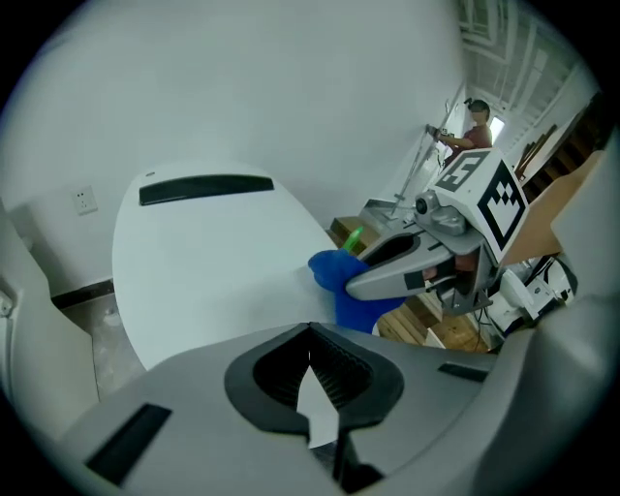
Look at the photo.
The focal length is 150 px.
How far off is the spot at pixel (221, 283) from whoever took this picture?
Roughly 17.3 cm.

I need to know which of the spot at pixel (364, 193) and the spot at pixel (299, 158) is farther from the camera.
The spot at pixel (364, 193).

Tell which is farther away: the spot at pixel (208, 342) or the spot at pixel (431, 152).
The spot at pixel (431, 152).

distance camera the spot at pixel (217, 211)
Roughly 23.9 cm.

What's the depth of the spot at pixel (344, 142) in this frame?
Roughly 65.0 cm.

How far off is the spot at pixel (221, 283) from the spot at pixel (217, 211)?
Roughly 14.3 cm.

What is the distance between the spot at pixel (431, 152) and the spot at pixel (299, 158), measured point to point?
Roughly 197.6 cm.

